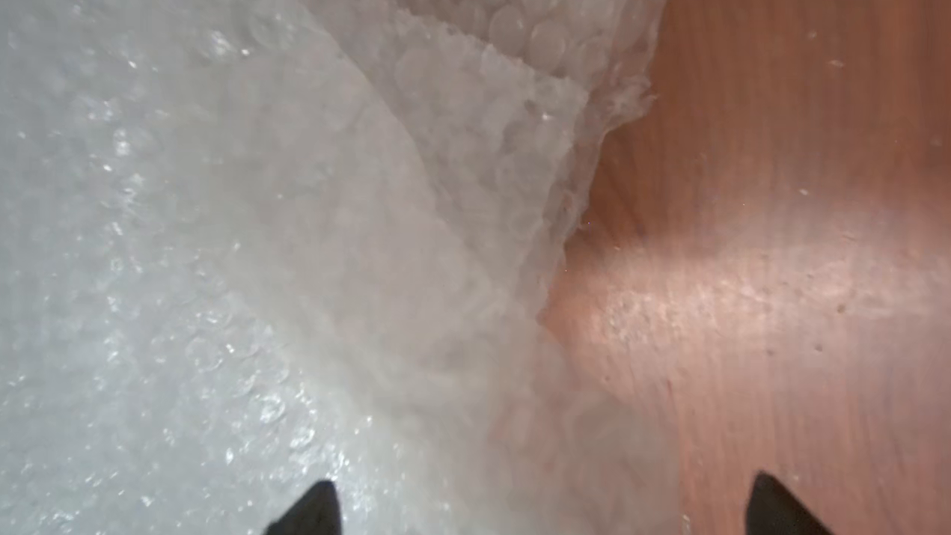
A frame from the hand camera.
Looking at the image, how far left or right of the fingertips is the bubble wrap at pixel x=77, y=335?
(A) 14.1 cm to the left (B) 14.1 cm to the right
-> A
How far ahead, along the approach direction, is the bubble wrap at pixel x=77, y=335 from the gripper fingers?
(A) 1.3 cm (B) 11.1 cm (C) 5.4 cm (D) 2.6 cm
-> C
